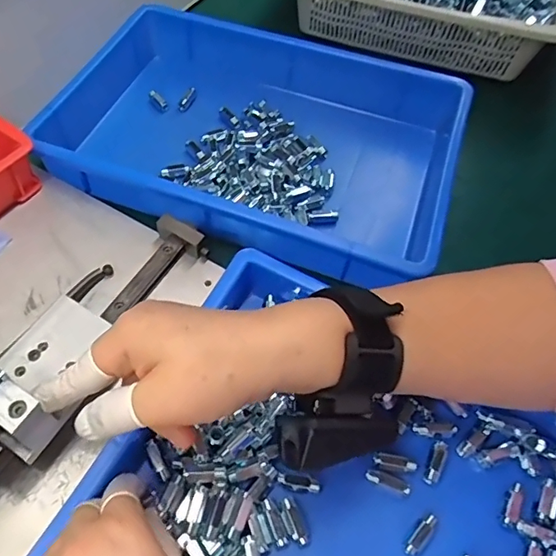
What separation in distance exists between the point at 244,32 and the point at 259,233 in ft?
0.808

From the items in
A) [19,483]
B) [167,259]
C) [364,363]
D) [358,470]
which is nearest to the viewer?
[364,363]

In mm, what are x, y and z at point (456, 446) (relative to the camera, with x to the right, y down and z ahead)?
(122, 115, 375)

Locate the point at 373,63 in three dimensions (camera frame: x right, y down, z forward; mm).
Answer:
(93, -211, 493)

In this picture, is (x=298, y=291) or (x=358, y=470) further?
(x=298, y=291)

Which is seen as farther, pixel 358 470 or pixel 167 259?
pixel 167 259

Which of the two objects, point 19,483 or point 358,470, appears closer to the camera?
point 19,483

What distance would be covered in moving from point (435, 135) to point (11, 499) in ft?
1.642

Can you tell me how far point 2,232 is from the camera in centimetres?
40.9

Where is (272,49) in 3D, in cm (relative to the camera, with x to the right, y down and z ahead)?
(-0.6, -24.4, 52.4)

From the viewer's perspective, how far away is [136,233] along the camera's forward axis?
0.425m

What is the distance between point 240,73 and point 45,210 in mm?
270

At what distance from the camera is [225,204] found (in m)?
0.400

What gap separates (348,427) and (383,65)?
1.181ft

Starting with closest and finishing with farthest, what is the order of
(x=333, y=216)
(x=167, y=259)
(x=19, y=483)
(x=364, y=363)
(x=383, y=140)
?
(x=364, y=363) < (x=19, y=483) < (x=167, y=259) < (x=333, y=216) < (x=383, y=140)

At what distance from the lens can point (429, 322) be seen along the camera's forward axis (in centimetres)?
32.6

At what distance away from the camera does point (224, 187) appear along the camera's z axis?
47.1 centimetres

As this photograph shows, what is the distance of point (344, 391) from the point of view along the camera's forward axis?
28.6 centimetres

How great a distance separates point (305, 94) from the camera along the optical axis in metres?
0.551

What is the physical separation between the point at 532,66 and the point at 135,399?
57.1 centimetres

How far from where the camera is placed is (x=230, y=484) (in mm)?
342

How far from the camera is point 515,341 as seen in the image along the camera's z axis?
314 millimetres

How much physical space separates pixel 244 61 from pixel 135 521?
46.5 cm
